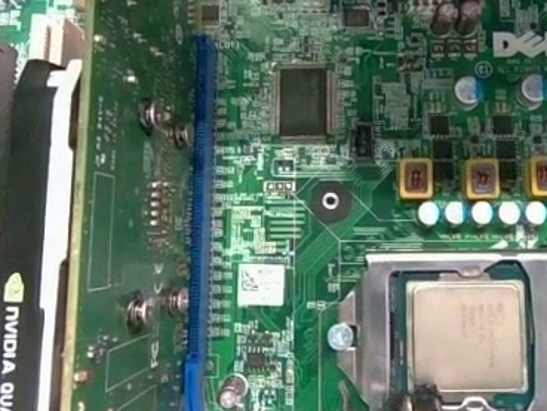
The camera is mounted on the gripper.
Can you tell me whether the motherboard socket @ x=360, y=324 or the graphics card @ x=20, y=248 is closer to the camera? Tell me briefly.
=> The graphics card.
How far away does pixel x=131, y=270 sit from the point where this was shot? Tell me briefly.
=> Looks like 12.3 centimetres.
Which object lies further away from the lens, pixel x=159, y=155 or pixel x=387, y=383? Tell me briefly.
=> Pixel x=387, y=383 is deeper.
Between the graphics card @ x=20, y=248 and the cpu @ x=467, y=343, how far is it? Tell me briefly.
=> Straight line: 11.2 centimetres.
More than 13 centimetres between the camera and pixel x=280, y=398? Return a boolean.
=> True
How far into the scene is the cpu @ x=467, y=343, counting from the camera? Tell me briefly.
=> The camera is 15.6 centimetres from the cpu @ x=467, y=343.
